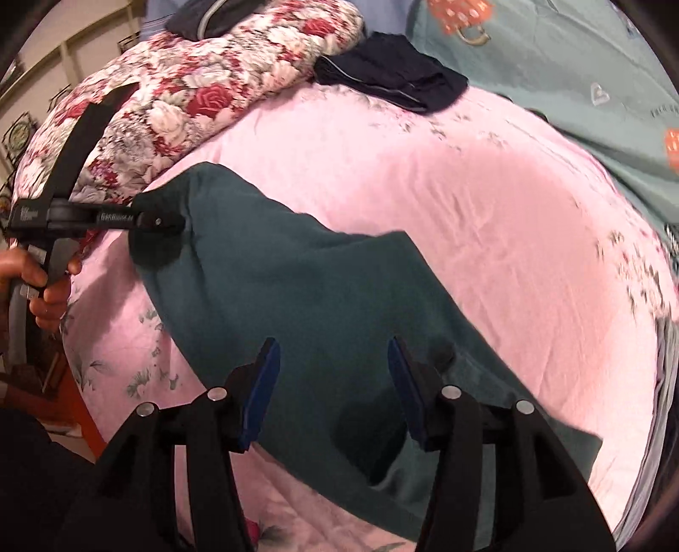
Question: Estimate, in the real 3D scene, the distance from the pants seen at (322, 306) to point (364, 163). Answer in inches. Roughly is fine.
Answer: 7 inches

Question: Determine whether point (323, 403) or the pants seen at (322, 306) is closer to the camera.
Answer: Point (323, 403)

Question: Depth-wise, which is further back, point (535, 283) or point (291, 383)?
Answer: Point (535, 283)

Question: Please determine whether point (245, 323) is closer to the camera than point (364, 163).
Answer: Yes

